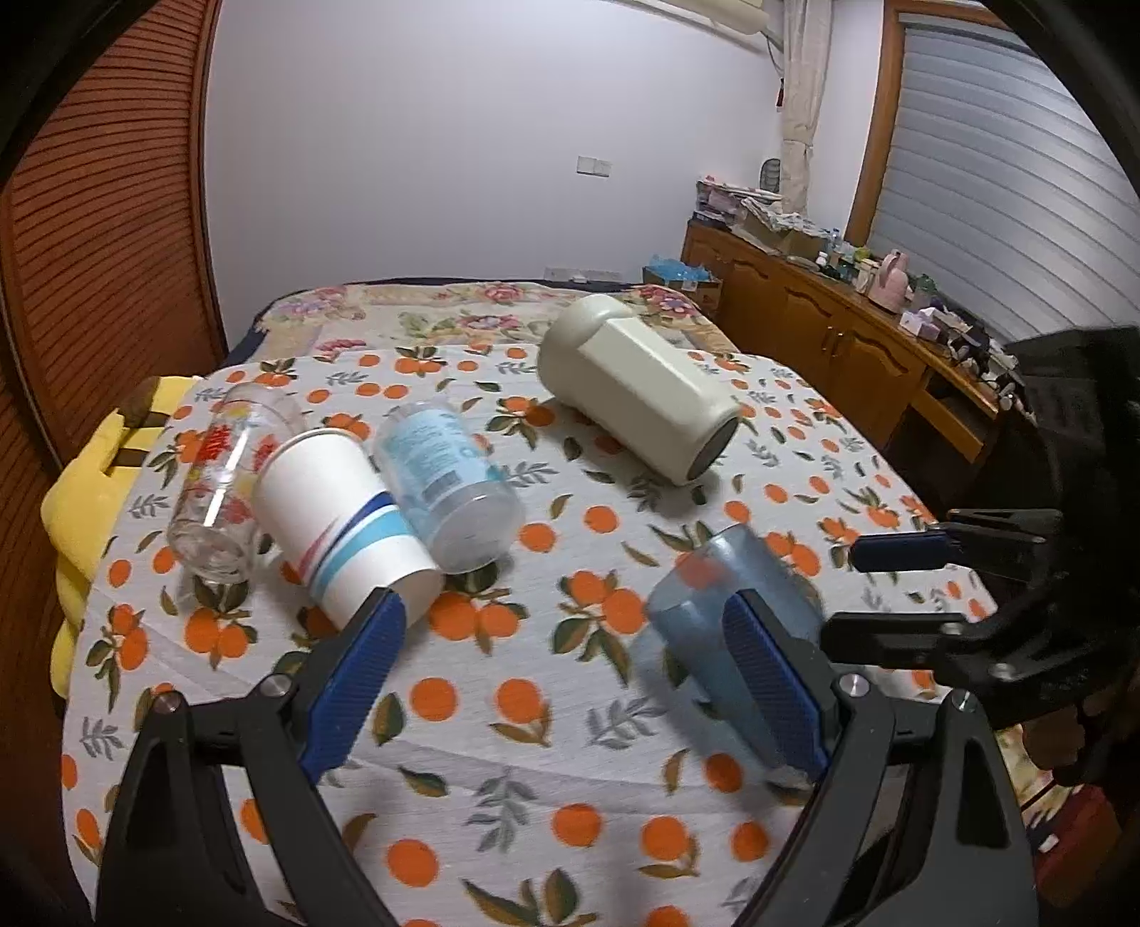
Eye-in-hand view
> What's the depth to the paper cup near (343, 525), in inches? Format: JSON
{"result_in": 6}
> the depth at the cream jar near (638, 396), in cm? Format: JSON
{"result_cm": 27}
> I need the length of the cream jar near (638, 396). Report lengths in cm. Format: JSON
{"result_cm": 15}
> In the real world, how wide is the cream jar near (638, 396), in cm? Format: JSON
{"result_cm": 7}
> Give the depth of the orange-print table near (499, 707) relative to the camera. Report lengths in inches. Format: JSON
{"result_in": 7}
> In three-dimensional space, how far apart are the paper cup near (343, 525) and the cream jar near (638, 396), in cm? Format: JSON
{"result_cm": 19}
